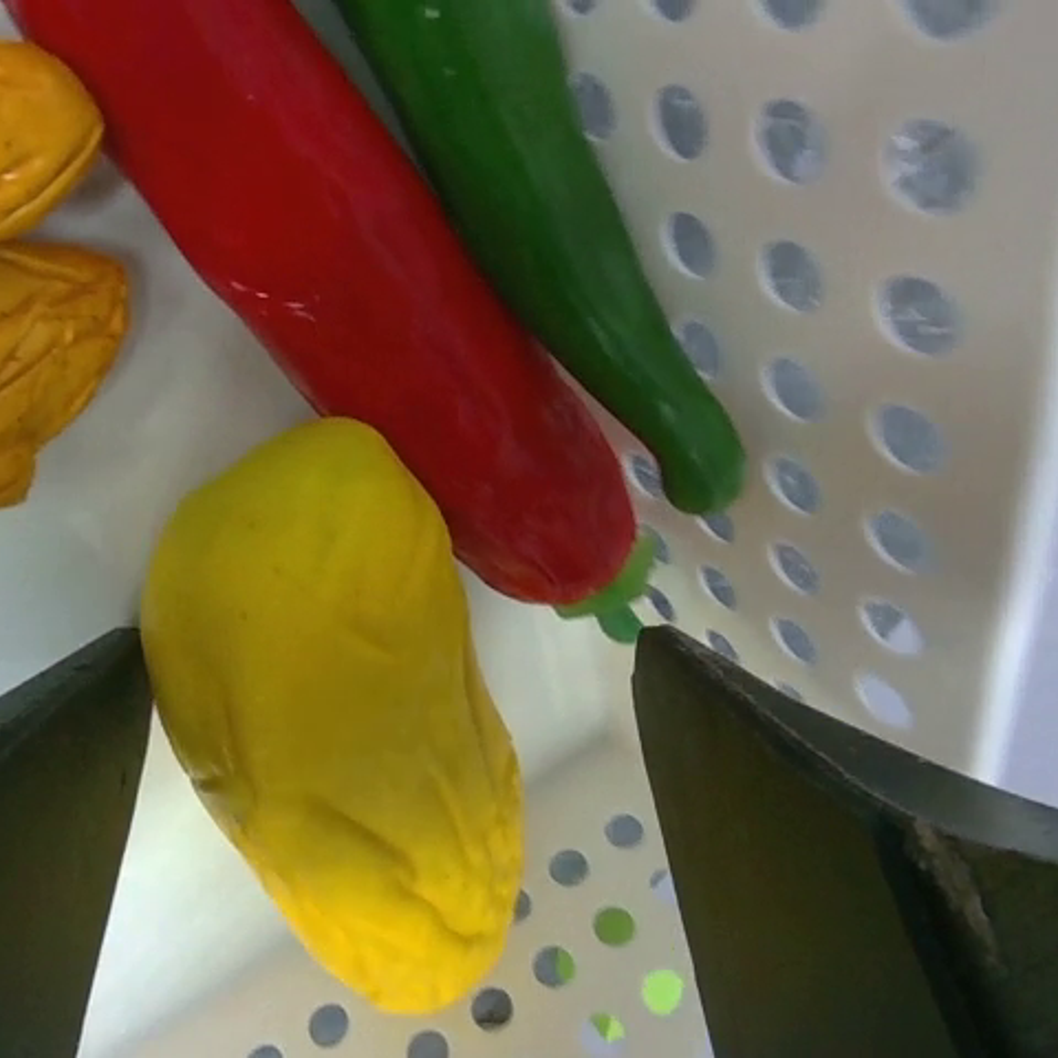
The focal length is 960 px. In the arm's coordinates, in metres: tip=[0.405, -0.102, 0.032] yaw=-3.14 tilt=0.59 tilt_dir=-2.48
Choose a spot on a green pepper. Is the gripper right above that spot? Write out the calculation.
Green pepper: at (466, 56)
Going straight down, the gripper lands at: (390, 639)
Gap right in the picture: about 0.008 m
Gap up in the picture: about 0.082 m
Picture right, in the arm's axes = (cos(yaw), sin(yaw)) = (cos(-3.14), sin(-3.14)) = (-1.000, -0.002)
Picture up, in the arm's axes = (-sin(yaw), cos(yaw)) = (0.002, -1.000)
Move = gap right * picture right + gap up * picture up = 0.008 * (-1.000, -0.002) + 0.082 * (0.002, -1.000) = (-0.008, -0.082) m
Target = tip + move = (0.405, -0.102) + (-0.008, -0.082) = (0.397, -0.184) m
Distance to move = sqrt((-0.008)^2 + (-0.082)^2) = 0.082 m
Lined up (within 0.02 m)? 0.082 >= 0.02, so no
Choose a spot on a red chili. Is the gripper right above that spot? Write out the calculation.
Red chili: at (292, 199)
Going straight down, the gripper lands at: (390, 639)
Gap right in the picture: about -0.014 m
Gap up in the picture: about 0.068 m
Picture right, in the arm's axes = (cos(yaw), sin(yaw)) = (cos(-3.14), sin(-3.14)) = (-1.000, -0.002)
Picture up, in the arm's axes = (-sin(yaw), cos(yaw)) = (0.002, -1.000)
Move = gap right * picture right + gap up * picture up = -0.014 * (-1.000, -0.002) + 0.068 * (0.002, -1.000) = (0.014, -0.068) m
Target = tip + move = (0.405, -0.102) + (0.014, -0.068) = (0.419, -0.170) m
Distance to move = sqrt(0.014^2 + (-0.068)^2) = 0.069 m
Lined up (within 0.02 m)? 0.069 >= 0.02, so no
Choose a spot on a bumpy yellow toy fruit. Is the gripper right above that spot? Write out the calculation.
Bumpy yellow toy fruit: at (338, 732)
Going straight down, the gripper lands at: (390, 639)
Gap right in the picture: about -0.019 m
Gap up in the picture: about 0.006 m (as if seen from straight overhead; perspective puts the point's pixel below the landing spot)
Picture right, in the arm's axes = (cos(yaw), sin(yaw)) = (cos(-3.14), sin(-3.14)) = (-1.000, -0.002)
Picture up, in the arm's axes = (-sin(yaw), cos(yaw)) = (0.002, -1.000)
Move = gap right * picture right + gap up * picture up = -0.019 * (-1.000, -0.002) + 0.006 * (0.002, -1.000) = (0.019, -0.006) m
Target = tip + move = (0.405, -0.102) + (0.019, -0.006) = (0.424, -0.108) m
Distance to move = sqrt(0.019^2 + (-0.006)^2) = 0.01992 m
Lined up (within 0.02 m)? 0.01992 < 0.02, so yes
